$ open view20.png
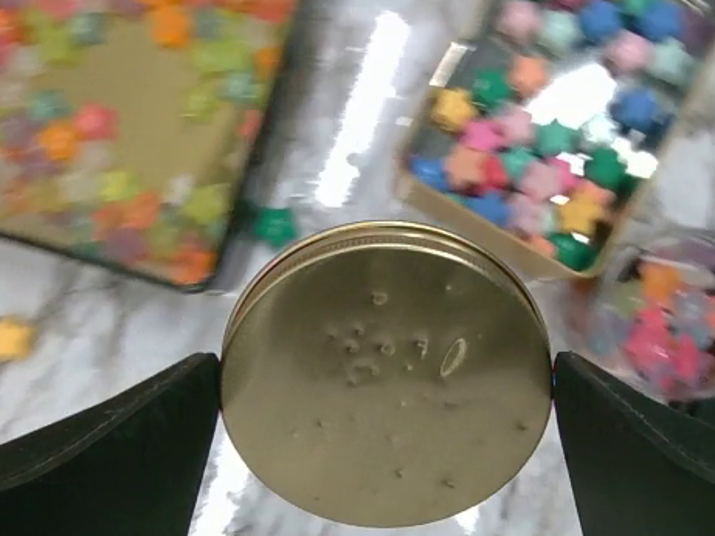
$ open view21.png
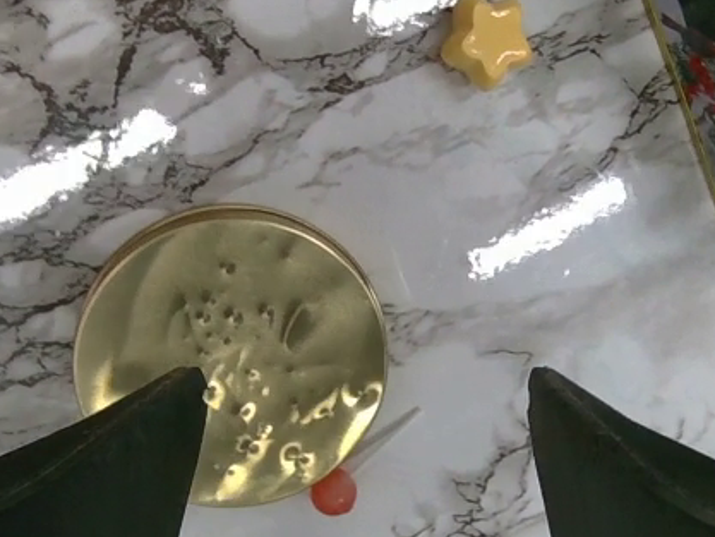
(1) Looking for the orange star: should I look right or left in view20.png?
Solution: right
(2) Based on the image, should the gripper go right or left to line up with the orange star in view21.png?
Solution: right
